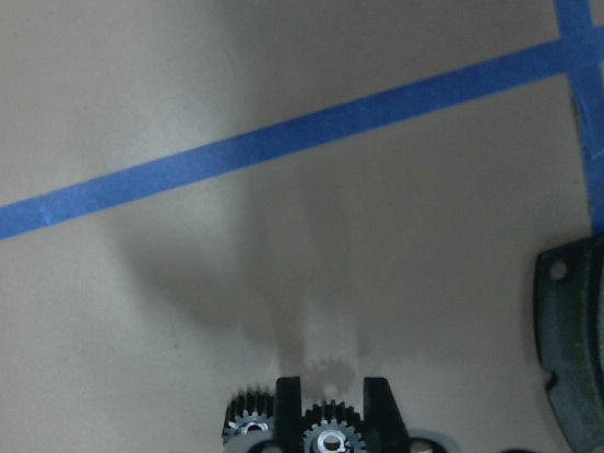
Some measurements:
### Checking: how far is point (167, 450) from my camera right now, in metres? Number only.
0.181

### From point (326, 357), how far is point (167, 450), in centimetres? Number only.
6.7

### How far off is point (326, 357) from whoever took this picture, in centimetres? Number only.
17.4

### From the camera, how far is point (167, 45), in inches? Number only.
5.8

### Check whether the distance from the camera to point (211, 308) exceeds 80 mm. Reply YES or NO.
YES

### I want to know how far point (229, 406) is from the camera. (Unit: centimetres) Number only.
17.6

